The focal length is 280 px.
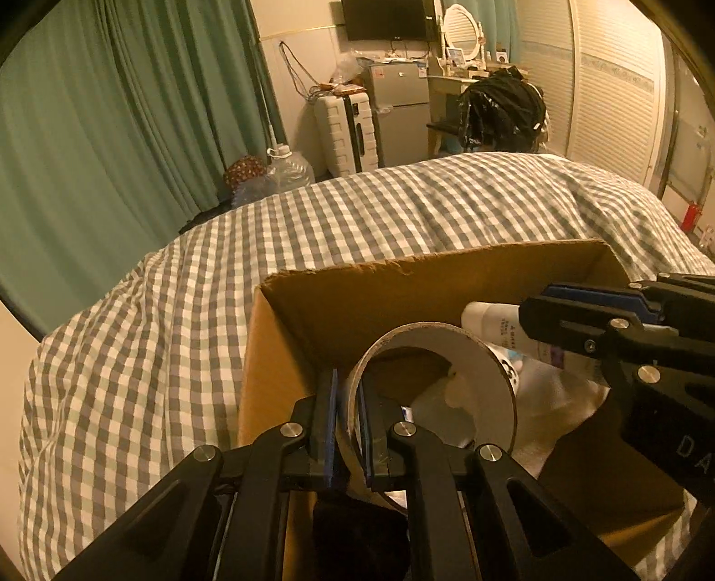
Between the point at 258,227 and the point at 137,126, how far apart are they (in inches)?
72.19

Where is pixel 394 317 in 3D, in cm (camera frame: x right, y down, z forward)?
(2.1, 1.5, 15.9)

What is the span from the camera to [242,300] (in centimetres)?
23.9

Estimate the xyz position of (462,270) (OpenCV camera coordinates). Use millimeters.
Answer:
(54, -10, 138)

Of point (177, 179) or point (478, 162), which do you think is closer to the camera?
point (478, 162)

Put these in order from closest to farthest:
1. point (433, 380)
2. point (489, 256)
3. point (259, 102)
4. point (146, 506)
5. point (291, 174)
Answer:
point (146, 506) < point (489, 256) < point (433, 380) < point (291, 174) < point (259, 102)

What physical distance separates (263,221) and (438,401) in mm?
275

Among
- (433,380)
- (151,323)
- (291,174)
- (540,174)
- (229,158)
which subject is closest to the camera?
(433,380)

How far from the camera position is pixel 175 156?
1.475 meters

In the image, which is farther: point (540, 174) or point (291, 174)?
point (291, 174)

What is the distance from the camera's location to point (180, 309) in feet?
0.741

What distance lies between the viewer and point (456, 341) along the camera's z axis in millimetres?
122

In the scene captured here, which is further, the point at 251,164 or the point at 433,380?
the point at 251,164

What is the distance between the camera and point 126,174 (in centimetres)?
99.8

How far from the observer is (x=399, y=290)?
0.143 metres

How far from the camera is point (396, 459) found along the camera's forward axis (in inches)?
2.72

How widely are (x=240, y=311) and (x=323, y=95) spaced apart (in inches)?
65.76

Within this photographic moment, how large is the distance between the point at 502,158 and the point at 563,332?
1.196ft

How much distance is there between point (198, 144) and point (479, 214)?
2.021 meters

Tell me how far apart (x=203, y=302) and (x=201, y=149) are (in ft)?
6.356

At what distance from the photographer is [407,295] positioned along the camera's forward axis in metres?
0.147

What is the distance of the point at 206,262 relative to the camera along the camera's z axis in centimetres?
27.8

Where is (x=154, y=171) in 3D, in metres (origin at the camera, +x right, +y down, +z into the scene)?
(-1.321, -0.812, 1.374)
